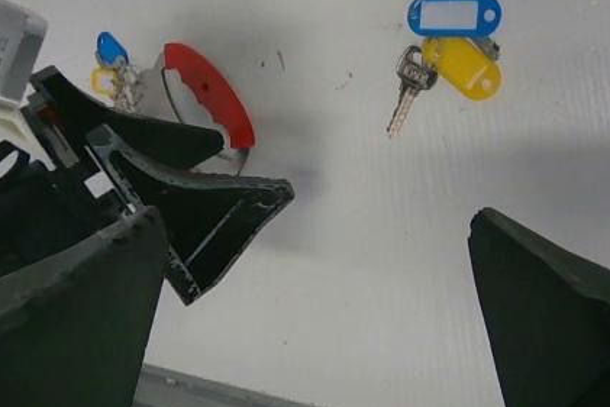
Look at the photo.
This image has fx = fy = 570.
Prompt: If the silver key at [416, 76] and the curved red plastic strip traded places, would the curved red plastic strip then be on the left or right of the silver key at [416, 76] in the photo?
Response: right

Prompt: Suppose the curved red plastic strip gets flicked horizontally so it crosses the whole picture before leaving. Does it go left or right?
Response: right

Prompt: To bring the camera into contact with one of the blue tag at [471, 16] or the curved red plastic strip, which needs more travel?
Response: the curved red plastic strip

